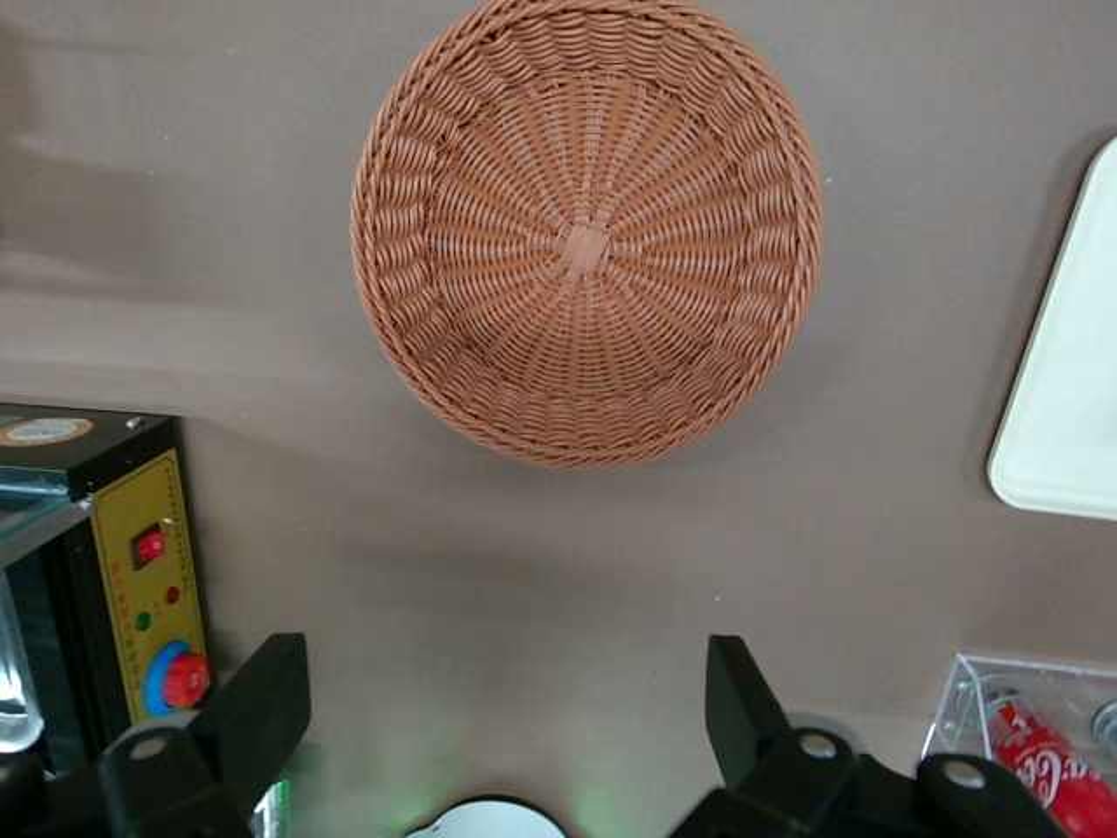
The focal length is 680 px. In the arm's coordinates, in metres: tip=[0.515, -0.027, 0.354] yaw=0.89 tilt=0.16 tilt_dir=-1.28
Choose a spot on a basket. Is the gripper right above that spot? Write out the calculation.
Basket: pixel (587, 205)
Where the gripper would land: (585, 361)
Gap right in the image ≈ 0.001 m
Gap up in the image ≈ 0.108 m
Image right, in the arm's axes = (cos(yaw), sin(yaw)) = (cos(0.89), sin(0.89)) = (0.629, 0.777)
Image up, in the arm's axes = (-sin(yaw), cos(yaw)) = (-0.777, 0.629)
Move = gap right * image right + gap up * image up = 0.001 * (0.629, 0.777) + 0.108 * (-0.777, 0.629) = (-0.083, 0.069) m
Goal = tip + move = (0.515, -0.027) + (-0.083, 0.069) = (0.432, 0.042) m
Distance to move = sqrt((-0.083)^2 + 0.069^2) = 0.108 m
Lined up (within 0.02 m)? 0.108 >= 0.02, so no
